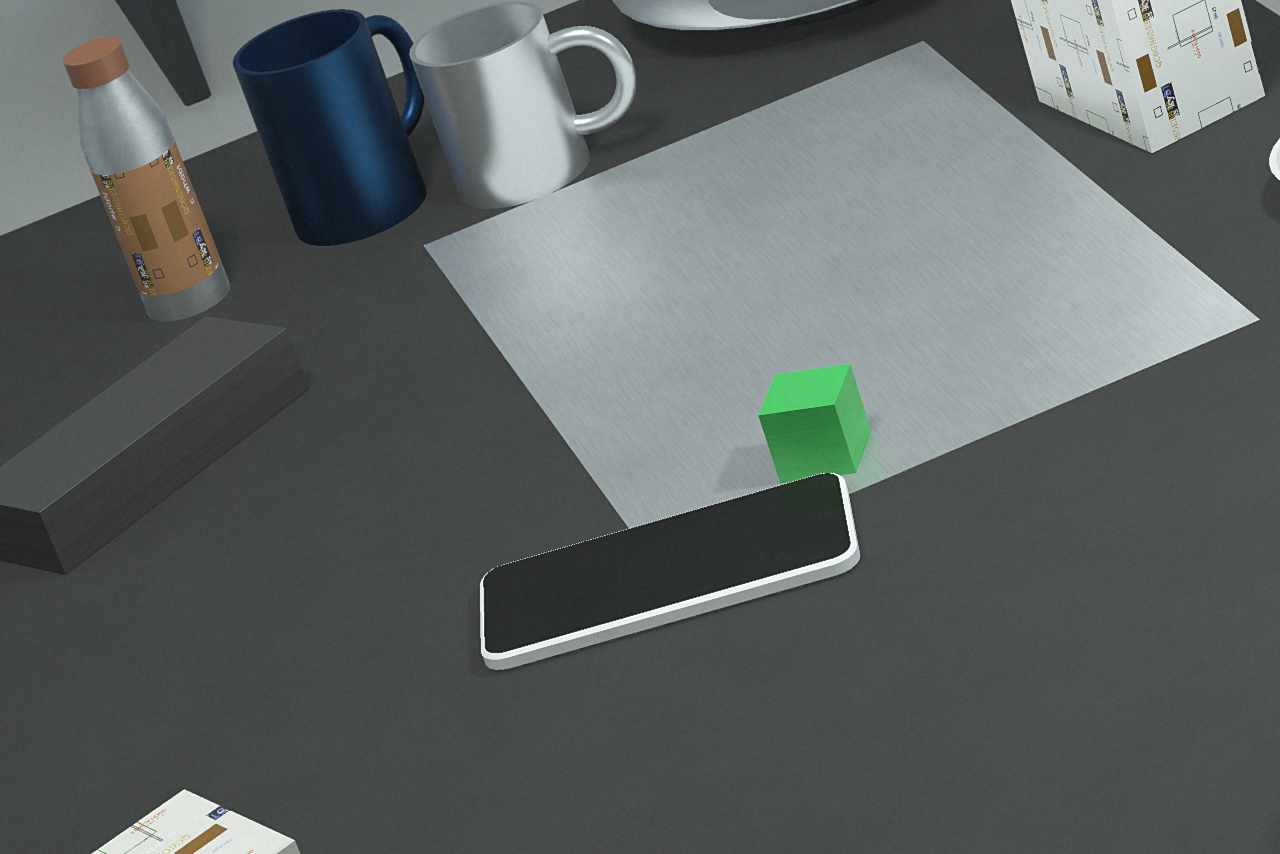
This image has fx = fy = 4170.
Work out how far the cube at (815, 423) is from the camera's viewpoint. (in feet)
about 5.6 ft
Find the depth of the block at (143, 440). (in feet)
about 6.2 ft
Please determine how far apart the bottle at (144, 185) and the mug at (335, 123) are. (in feet)
about 0.3 ft
What depth would a depth sensor at the camera report for the mug at (335, 123), in feet?
about 6.8 ft
